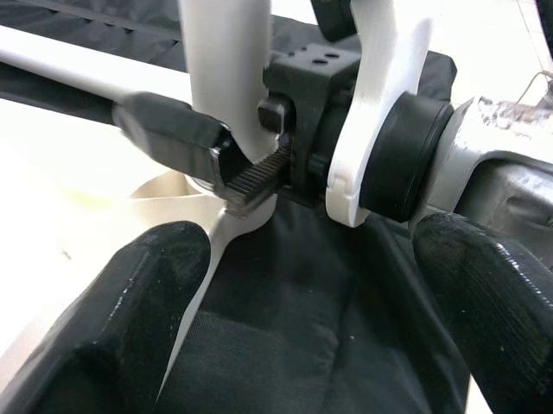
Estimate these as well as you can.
- Tell me how far into the scene pixel (x=394, y=290) sits, measured from the camera. Use millimetres. Reply in plain English.
- It's roughly 214 mm from the lens.
- Give me the direct distance from pixel (x=394, y=290) to pixel (x=437, y=286). Use millimetres. Reply in plain English.
- Around 133 mm, point to point.
- Need depth of pixel (x=437, y=286) from the camera. Use millimetres. Reply in plain English.
- It's roughly 88 mm from the lens.
- Checking: how far is pixel (x=276, y=374) from pixel (x=454, y=234), in millimetres? Reply in plain English.
- Best guess: 130 mm.
